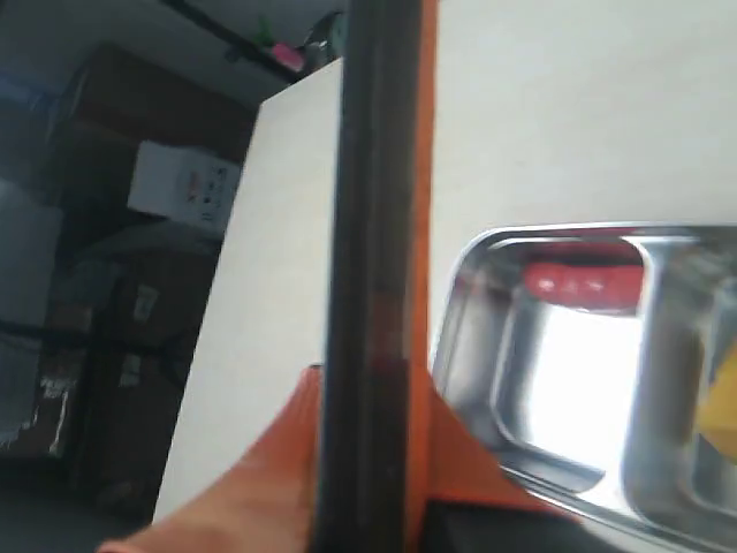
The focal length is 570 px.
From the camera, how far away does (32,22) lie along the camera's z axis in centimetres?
148.7

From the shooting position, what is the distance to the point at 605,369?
13.93 inches

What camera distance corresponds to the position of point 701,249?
10.76 inches

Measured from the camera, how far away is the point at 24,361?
159.8 cm

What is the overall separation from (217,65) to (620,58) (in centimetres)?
129.1

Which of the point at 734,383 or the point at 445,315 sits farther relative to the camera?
the point at 445,315

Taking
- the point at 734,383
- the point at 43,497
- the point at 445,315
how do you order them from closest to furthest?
the point at 734,383 < the point at 445,315 < the point at 43,497

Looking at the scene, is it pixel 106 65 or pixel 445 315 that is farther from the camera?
pixel 106 65

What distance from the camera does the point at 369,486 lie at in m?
0.063

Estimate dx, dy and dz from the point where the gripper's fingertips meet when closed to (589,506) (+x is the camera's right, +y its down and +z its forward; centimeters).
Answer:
(11.0, 9.4, 16.2)

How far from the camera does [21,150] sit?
1896 millimetres

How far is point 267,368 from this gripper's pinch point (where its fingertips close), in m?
0.592

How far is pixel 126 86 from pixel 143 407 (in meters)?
0.907

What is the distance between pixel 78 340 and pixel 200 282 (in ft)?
1.235

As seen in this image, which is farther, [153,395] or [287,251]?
[153,395]

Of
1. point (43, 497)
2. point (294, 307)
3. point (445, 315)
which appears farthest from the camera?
point (43, 497)

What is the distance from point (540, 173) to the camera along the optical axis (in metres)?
0.445

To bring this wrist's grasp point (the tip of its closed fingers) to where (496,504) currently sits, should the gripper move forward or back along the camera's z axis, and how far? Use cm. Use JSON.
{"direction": "back", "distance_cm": 5.1}

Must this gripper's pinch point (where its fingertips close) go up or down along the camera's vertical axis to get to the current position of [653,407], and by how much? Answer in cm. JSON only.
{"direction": "down", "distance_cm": 4.7}

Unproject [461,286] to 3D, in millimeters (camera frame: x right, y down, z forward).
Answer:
(64, 24, 385)

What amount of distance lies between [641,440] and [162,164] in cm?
140.3

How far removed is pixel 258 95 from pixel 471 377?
1391 mm

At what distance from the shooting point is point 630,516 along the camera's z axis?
26.7 cm

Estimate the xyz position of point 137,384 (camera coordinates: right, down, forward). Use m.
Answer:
(-0.669, 0.389, 1.669)

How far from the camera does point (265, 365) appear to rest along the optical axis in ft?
2.285

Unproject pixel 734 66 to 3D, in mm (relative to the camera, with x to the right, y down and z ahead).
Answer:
(228, -115, 355)

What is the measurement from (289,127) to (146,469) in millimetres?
1260
